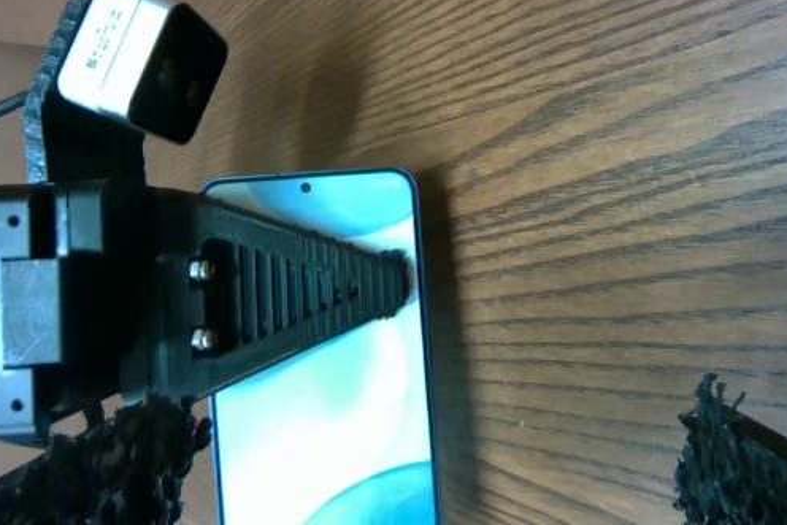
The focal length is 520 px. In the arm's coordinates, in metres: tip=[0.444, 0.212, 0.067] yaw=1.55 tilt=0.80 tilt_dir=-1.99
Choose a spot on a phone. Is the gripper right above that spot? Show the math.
Phone: at (326, 459)
Spot straight below the gripper: (623, 330)
Offset right in the image ≈ -0.080 m
Offset up in the image ≈ -0.054 m
Image right, in the arm's axes = (cos(yaw), sin(yaw)) = (cos(1.55), sin(1.55)) = (0.021, 1.000)
Image up, in the arm's axes = (-sin(yaw), cos(yaw)) = (-1.000, 0.021)
Move = offset right × image right + offset up × image up = -0.080 × (0.021, 1.000) + (-0.054) × (-1.000, 0.021) = (0.052, -0.081) m
Goal = tip + move = (0.444, 0.212) + (0.052, -0.081) = (0.496, 0.131) m
Length of the move = √(0.052² + (-0.081)²) = 0.096 m
Lined up (within 0.02 m)? 0.096 ≥ 0.02, so no
